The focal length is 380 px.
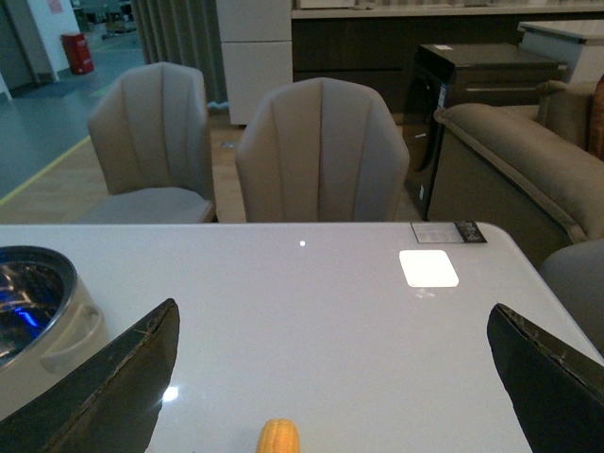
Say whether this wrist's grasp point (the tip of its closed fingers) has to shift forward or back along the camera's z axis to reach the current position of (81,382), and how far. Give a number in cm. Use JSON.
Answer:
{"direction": "back", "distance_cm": 3.1}

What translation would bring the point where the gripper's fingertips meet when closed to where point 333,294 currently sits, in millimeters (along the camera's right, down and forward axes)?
(44, 84, 527)

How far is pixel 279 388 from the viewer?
47.7 centimetres

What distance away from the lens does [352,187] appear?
113.4 cm

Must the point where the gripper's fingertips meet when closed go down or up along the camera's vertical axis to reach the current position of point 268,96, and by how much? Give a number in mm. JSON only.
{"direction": "up", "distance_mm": 393}

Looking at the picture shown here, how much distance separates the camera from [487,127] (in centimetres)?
146.4

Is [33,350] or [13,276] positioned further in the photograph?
[13,276]

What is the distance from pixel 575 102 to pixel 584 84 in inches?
3.65

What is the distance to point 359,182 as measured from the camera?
112.2 cm

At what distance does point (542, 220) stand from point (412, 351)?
868 mm

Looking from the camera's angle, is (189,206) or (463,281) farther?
(189,206)

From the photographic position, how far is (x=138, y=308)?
59.0cm

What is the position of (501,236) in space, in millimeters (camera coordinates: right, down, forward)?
(412, 11, 772)

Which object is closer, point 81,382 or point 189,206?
point 81,382

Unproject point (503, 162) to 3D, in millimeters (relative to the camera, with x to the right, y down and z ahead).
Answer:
(718, -244, 1332)

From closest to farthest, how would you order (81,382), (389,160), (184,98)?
(81,382) → (389,160) → (184,98)

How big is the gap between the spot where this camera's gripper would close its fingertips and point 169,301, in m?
0.04

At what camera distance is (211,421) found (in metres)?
0.44

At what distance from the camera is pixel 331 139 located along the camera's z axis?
1.08 m

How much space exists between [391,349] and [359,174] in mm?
670

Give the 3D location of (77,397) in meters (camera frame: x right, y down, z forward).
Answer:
(-0.040, 0.029, 0.066)

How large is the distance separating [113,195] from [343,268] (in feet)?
4.04

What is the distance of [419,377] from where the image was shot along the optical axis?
0.49 metres

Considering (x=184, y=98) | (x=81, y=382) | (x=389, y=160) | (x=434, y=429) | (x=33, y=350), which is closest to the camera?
(x=81, y=382)

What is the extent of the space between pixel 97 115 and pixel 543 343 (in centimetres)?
155.8

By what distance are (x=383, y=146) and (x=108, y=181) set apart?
1.10m

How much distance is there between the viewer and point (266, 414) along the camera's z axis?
44.6 centimetres
